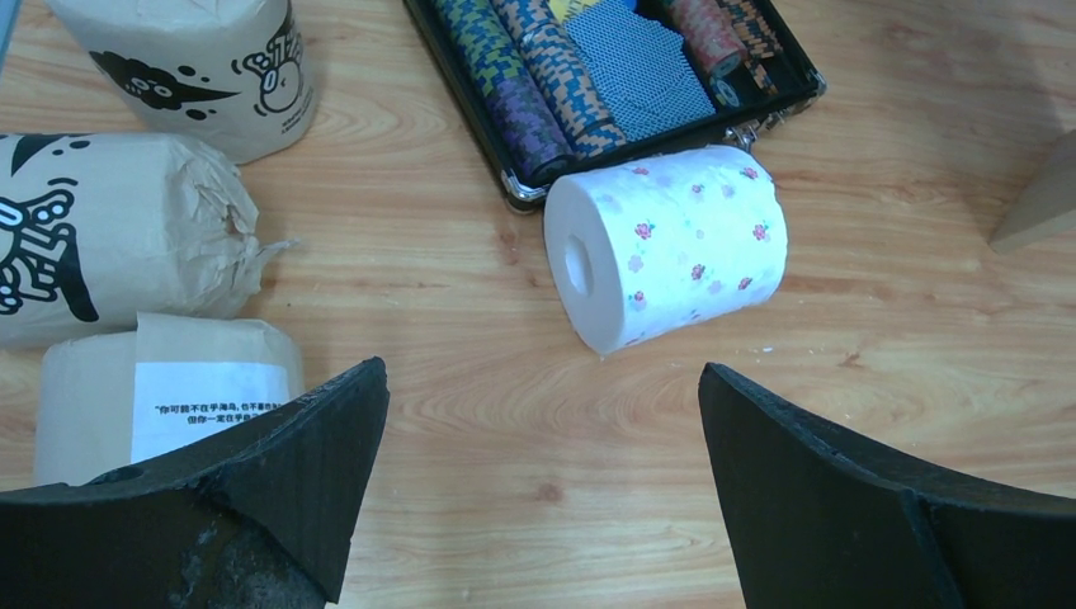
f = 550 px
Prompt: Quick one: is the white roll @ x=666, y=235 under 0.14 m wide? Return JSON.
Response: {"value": true}

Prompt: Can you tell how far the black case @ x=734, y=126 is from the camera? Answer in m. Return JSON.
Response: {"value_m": 0.424}

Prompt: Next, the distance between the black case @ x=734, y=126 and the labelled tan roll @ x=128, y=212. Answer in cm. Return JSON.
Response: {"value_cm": 39.1}

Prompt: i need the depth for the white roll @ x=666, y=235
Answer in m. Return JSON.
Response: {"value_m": 0.302}

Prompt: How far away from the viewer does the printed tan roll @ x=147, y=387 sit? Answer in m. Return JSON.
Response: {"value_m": 0.214}

